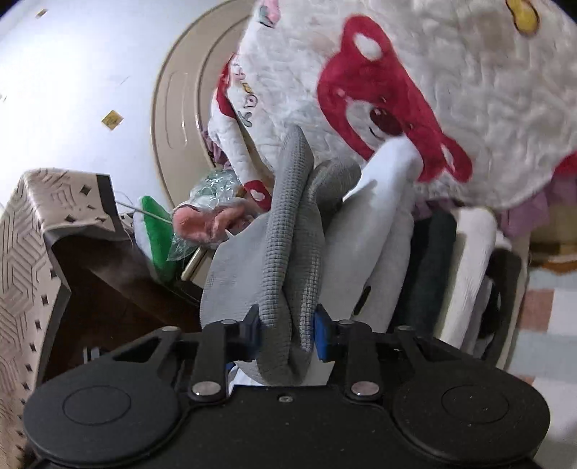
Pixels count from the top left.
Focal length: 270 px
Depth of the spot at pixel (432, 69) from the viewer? 19.1 centimeters
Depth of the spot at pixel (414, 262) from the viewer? 20.9 centimeters
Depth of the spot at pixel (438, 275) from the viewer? 19.1 centimeters
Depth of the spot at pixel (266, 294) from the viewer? 12.2 centimeters
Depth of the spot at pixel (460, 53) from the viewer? 16.0 centimeters
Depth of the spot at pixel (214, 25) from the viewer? 90.5 centimeters
